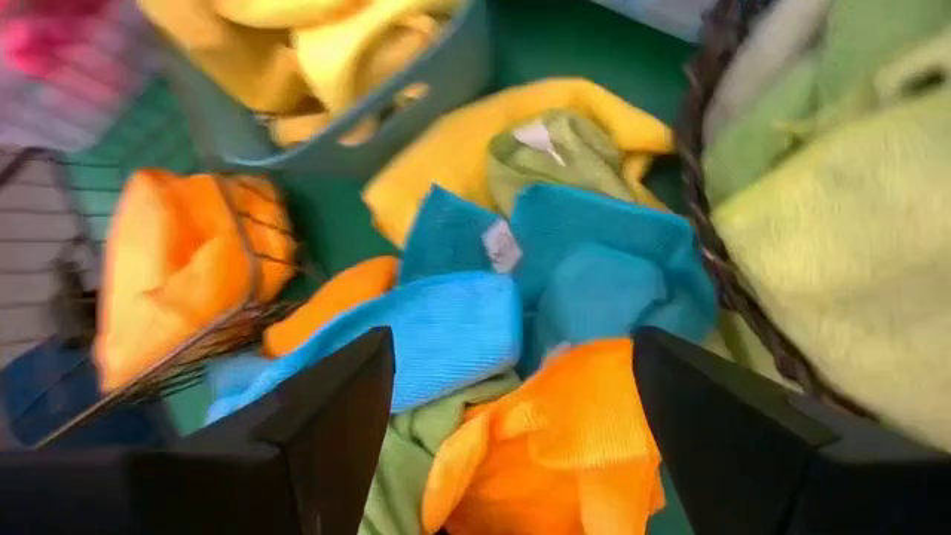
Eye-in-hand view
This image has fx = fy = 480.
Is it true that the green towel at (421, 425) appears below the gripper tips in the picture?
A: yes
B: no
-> A: yes
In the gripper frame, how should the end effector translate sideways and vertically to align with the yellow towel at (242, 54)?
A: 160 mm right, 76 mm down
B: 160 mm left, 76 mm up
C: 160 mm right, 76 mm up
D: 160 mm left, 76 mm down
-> B: 160 mm left, 76 mm up
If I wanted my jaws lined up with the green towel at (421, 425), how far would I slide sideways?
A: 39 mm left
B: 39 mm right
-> A: 39 mm left
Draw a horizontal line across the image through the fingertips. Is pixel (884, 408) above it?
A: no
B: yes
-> A: no
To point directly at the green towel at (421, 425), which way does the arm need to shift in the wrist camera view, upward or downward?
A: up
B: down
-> B: down
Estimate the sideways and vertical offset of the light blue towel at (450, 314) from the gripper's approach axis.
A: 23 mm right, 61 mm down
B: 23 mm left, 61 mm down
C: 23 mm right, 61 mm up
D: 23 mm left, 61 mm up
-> B: 23 mm left, 61 mm down
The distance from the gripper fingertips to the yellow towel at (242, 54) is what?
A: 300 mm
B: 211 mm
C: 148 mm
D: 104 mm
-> A: 300 mm
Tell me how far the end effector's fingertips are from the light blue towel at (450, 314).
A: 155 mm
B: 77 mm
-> A: 155 mm
